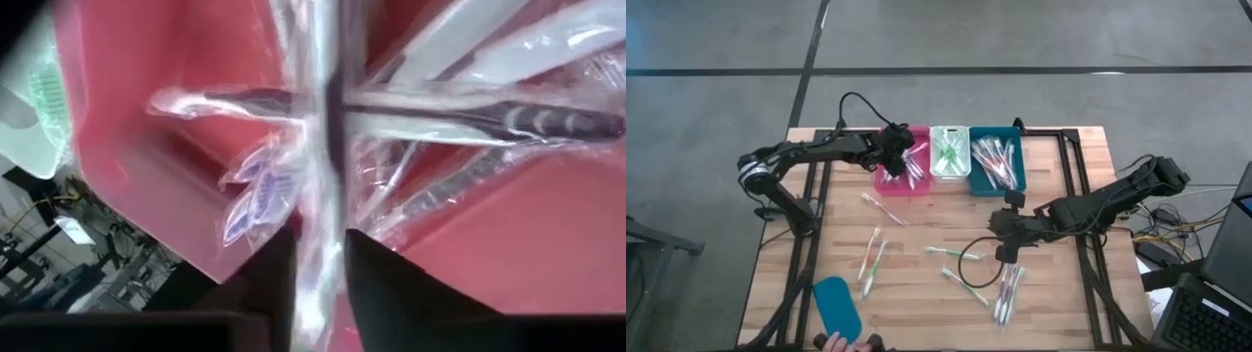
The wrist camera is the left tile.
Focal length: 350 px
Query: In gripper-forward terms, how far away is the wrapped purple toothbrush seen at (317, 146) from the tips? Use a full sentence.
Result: Projected onto the approach axis, the distance from the fingertips to the wrapped purple toothbrush seen at (317, 146) comes to 0.021 metres.
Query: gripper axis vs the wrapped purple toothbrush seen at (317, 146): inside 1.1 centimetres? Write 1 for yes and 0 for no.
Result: 0
